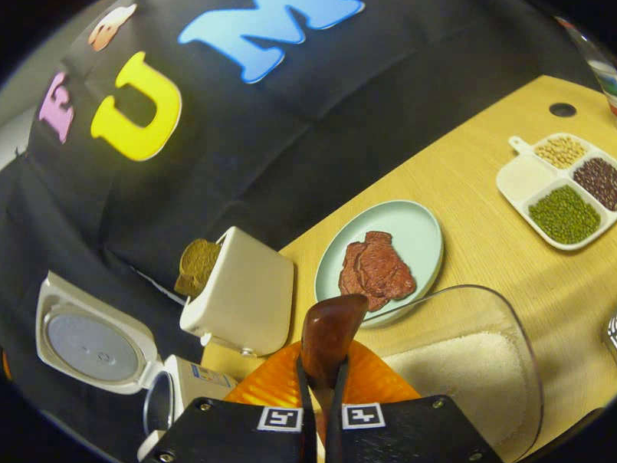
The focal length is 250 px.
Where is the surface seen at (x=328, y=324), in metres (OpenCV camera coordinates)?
(0.008, 0.041, 0.090)

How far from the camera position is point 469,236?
252 millimetres

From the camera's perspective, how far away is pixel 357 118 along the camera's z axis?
0.448 meters

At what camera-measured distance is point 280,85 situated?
0.417 m

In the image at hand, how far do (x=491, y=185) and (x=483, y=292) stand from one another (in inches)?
6.75

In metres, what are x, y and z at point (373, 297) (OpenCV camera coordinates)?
(0.082, 0.094, 0.293)

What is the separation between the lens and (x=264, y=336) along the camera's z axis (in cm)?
34.9

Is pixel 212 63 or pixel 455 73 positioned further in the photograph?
pixel 212 63

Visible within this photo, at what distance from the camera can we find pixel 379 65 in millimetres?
366

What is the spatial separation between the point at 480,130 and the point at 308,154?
0.359 metres

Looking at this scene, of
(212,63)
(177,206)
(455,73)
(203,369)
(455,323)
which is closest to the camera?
(455,323)

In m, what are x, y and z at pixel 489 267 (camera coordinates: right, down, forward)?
(0.193, 0.042, 0.209)

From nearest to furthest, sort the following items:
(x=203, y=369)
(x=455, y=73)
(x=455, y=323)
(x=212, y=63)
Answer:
(x=455, y=323) → (x=203, y=369) → (x=455, y=73) → (x=212, y=63)

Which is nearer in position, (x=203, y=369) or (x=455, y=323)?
(x=455, y=323)

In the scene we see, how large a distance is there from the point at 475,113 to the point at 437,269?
43.4 centimetres

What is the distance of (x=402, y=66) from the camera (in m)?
0.358

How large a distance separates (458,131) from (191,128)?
0.581 metres

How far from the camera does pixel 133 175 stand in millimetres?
562

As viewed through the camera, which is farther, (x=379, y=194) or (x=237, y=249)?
(x=379, y=194)

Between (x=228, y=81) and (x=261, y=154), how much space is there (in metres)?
0.210

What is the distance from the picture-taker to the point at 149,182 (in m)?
0.574

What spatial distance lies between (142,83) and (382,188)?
659 mm

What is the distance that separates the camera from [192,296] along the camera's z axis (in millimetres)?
364
